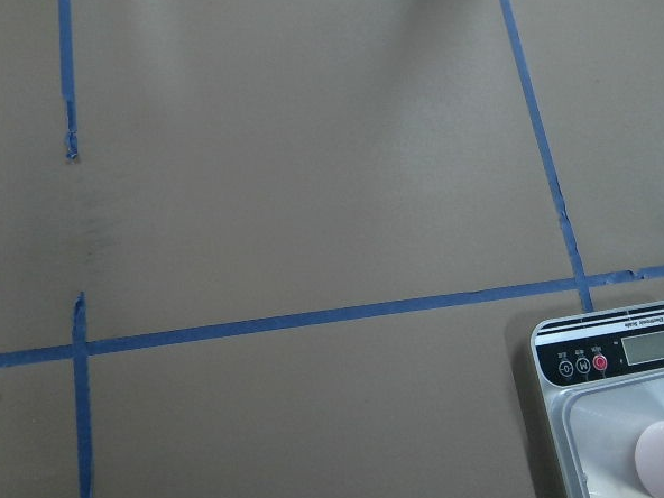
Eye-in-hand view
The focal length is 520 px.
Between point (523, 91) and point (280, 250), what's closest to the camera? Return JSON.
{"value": "point (280, 250)"}
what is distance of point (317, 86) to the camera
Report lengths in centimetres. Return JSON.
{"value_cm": 45.5}
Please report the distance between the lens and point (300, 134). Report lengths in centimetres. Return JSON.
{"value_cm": 44.2}
